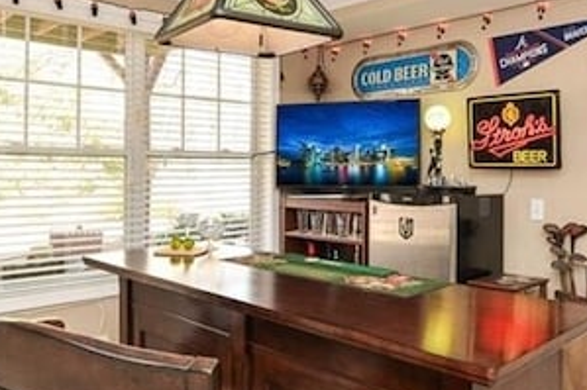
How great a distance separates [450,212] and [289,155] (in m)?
1.47

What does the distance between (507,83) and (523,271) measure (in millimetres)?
1136

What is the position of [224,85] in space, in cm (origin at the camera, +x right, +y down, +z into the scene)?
(-49, -80, 434)

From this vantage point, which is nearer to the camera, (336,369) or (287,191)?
(336,369)

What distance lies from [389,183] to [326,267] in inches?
73.5

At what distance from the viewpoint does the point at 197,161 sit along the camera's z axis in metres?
4.20

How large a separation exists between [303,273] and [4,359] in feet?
4.37

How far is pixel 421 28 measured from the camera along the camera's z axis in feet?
13.0

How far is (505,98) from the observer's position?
346cm

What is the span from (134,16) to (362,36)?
1.59m

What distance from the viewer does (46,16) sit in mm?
3430

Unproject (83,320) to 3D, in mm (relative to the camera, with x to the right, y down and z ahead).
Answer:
(-1231, 740, 3656)

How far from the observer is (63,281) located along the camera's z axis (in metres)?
3.58

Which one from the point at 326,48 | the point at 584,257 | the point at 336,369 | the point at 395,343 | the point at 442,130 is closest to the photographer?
the point at 395,343

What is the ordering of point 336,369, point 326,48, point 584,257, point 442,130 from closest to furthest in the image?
1. point 336,369
2. point 584,257
3. point 442,130
4. point 326,48

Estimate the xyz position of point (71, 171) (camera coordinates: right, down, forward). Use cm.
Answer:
(-130, -14, 361)

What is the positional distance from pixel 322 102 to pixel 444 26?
113 centimetres

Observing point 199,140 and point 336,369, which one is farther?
point 199,140

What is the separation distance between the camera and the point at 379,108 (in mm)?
4097

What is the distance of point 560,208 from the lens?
3267 millimetres

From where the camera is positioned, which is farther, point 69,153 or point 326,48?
point 326,48

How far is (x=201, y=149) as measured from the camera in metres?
4.22

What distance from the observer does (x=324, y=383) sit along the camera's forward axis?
1.58 meters
